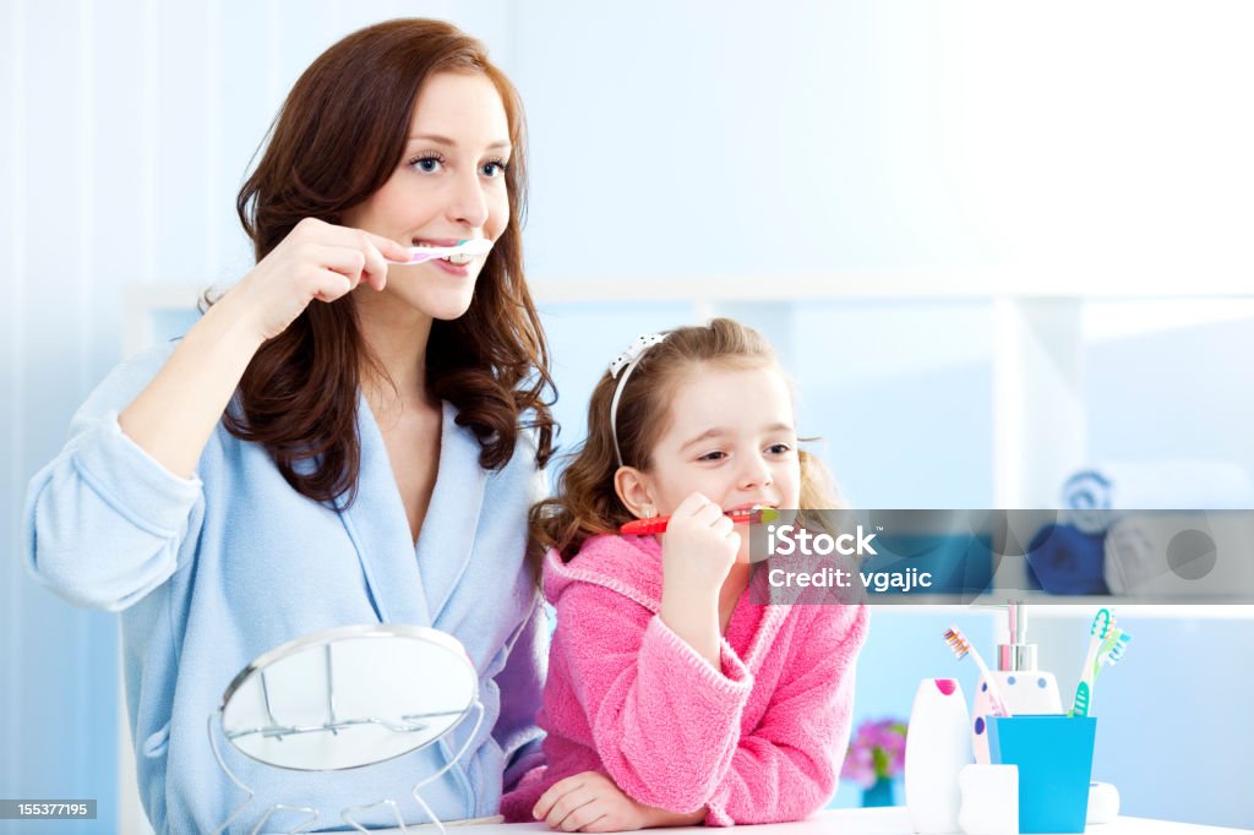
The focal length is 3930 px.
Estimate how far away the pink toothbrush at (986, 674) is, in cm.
302.9
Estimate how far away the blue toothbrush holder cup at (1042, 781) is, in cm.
301.4
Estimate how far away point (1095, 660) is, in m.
3.03
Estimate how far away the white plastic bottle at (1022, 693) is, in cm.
302.9
